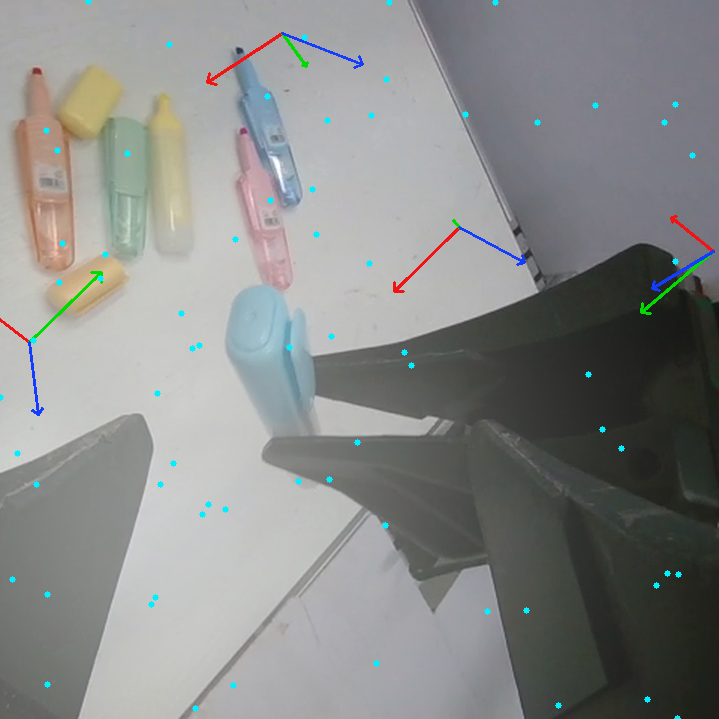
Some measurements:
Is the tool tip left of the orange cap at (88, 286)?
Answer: No.
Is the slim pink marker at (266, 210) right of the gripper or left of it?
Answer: left
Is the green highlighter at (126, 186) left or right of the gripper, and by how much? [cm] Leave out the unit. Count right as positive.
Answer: -11.8
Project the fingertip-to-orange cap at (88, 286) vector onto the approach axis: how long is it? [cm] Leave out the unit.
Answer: 16.0
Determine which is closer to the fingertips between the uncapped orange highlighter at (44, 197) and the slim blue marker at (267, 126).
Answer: uncapped orange highlighter
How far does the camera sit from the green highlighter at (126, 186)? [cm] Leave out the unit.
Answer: 35.5
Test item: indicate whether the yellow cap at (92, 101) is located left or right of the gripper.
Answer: left
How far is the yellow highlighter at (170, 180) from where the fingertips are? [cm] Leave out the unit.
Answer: 27.6
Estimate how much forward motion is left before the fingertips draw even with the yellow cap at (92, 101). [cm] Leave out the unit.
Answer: 25.2
